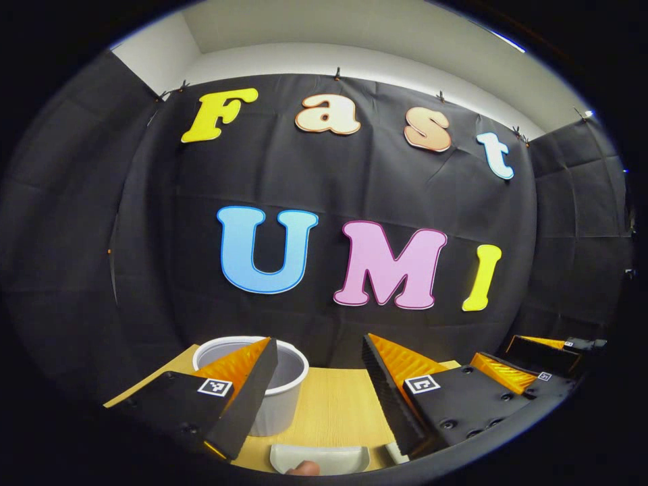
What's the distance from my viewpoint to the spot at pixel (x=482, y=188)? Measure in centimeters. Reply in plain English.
Relative to the camera, the spot at pixel (x=482, y=188) sits at a depth of 57.5 cm.
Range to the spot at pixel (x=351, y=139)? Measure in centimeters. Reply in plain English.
Along the camera's viewing axis, the spot at pixel (x=351, y=139) is 56.4 cm out.
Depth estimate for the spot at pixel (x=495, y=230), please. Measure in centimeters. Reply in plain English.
Seen from the camera, the spot at pixel (x=495, y=230) lies at a depth of 57.0 cm.
